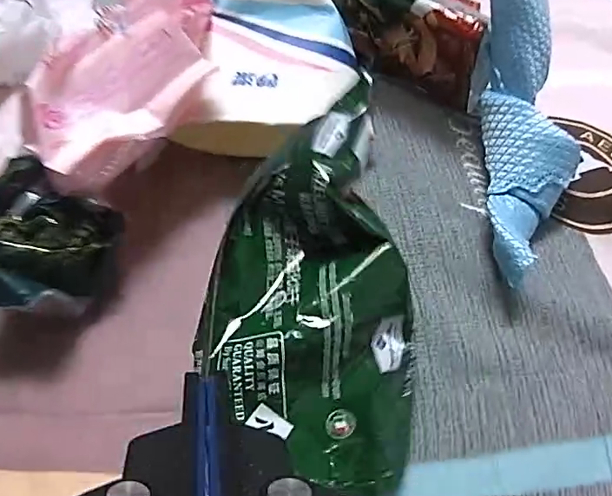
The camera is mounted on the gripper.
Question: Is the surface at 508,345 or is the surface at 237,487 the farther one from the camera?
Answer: The surface at 508,345.

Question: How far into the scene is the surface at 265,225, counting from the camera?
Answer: 14.9 cm.

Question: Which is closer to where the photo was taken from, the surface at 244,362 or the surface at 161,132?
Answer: The surface at 244,362.

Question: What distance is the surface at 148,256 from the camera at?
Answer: 22.4 cm.

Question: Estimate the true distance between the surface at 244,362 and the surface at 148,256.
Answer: 10.3 cm.

